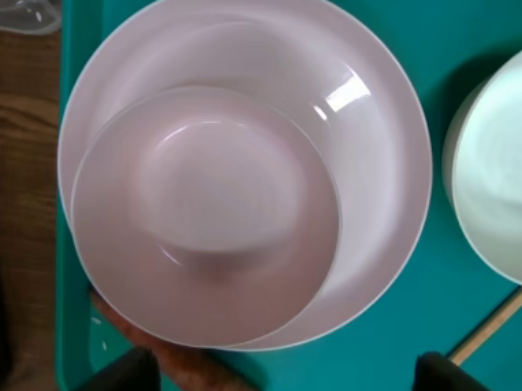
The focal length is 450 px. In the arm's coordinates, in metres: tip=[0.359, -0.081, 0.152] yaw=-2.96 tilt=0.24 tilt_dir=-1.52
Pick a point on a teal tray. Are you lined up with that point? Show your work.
Teal tray: at (455, 15)
Spot straight below the gripper: (278, 215)
Offset right in the picture ~ 0.090 m
Offset up in the picture ~ 0.104 m
Picture right, in the arm's axes = (cos(yaw), sin(yaw)) = (cos(-2.96), sin(-2.96)) = (-0.984, -0.181)
Picture up, in the arm's axes = (-sin(yaw), cos(yaw)) = (0.181, -0.984)
Move = offset right * picture right + offset up * picture up = 0.090 * (-0.984, -0.181) + 0.104 * (0.181, -0.984) = (-0.070, -0.119) m
Goal = tip + move = (0.359, -0.081) + (-0.070, -0.119) = (0.289, -0.200) m
Distance to move = sqrt((-0.070)**2 + (-0.119)**2) = 0.138 m
Lined up (within 0.02 m)? 0.138 >= 0.02, so no
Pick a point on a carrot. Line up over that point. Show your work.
Carrot: at (215, 387)
Spot straight below the gripper: (278, 215)
Offset right in the picture ~ -0.034 m
Offset up in the picture ~ -0.095 m
Picture right, in the arm's axes = (cos(yaw), sin(yaw)) = (cos(-2.96), sin(-2.96)) = (-0.984, -0.181)
Picture up, in the arm's axes = (-sin(yaw), cos(yaw)) = (0.181, -0.984)
Move = offset right * picture right + offset up * picture up = -0.034 * (-0.984, -0.181) + (-0.095) * (0.181, -0.984) = (0.016, 0.100) m
Goal = tip + move = (0.359, -0.081) + (0.016, 0.100) = (0.375, 0.019) m
Distance to move = sqrt(0.016**2 + 0.100**2) = 0.101 m
Lined up to begin with (within 0.02 m)? 0.101 >= 0.02, so no
